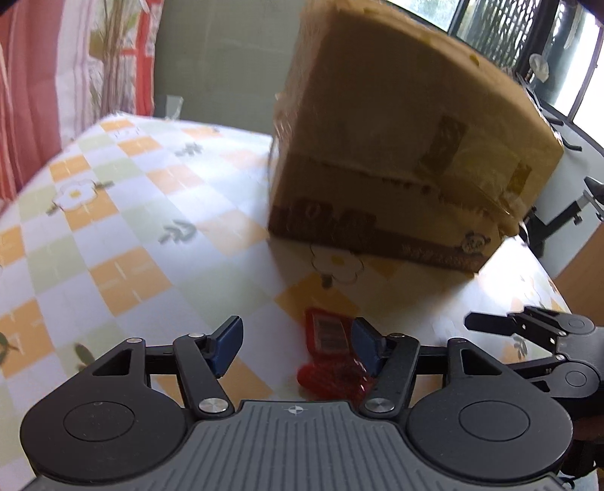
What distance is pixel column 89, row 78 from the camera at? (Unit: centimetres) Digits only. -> 31.9
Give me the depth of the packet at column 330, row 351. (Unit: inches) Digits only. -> 7.6
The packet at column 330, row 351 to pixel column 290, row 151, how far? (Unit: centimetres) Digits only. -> 15.3
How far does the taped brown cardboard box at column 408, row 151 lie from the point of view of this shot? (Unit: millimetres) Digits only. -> 203
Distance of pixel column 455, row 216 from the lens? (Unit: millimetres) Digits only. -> 255
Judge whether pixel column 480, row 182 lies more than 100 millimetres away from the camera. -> yes
